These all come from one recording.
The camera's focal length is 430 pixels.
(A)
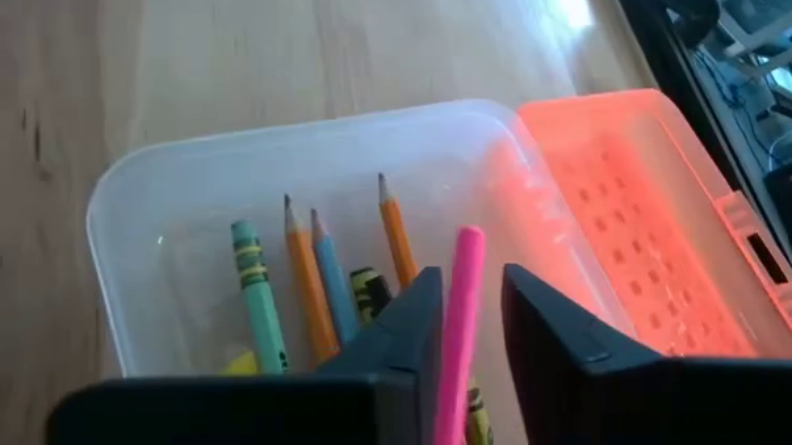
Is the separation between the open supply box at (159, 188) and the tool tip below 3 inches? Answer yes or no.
No
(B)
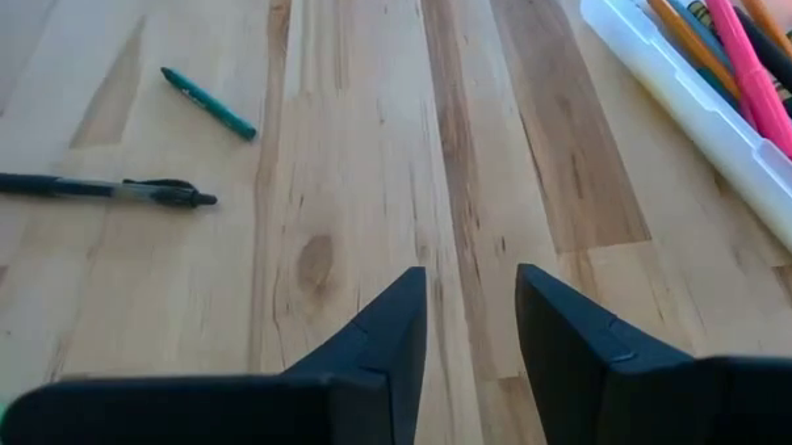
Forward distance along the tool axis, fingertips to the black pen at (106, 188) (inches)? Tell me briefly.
The black pen at (106, 188) is 4.5 inches ahead.
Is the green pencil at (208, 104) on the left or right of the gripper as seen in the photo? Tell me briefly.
Pretty sure it's left.
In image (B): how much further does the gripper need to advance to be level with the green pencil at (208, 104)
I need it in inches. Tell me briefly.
6.0 inches more.
